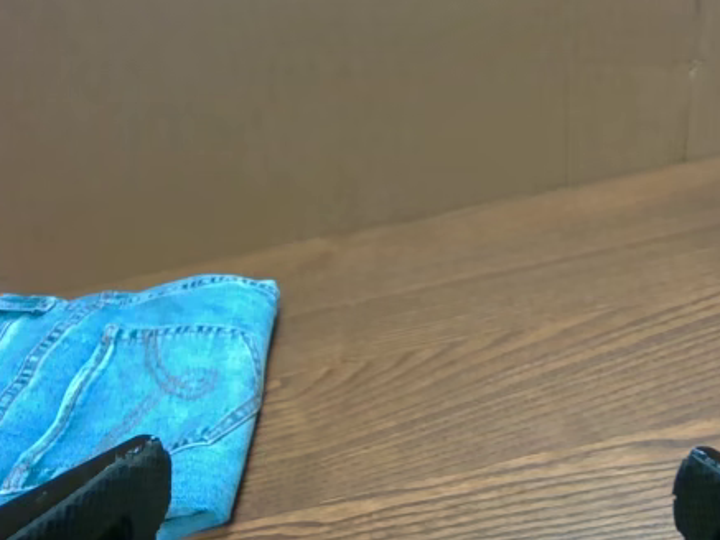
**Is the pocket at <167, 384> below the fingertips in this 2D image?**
no

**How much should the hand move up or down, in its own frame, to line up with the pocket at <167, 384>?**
14.9 cm down

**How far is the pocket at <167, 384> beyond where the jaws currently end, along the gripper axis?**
21.8 cm

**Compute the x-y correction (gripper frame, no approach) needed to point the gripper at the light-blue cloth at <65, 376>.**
25.0 cm to the left; 15.1 cm down

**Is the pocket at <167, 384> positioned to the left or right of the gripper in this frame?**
left

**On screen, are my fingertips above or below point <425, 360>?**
below

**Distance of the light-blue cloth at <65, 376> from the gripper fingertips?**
37.1 cm

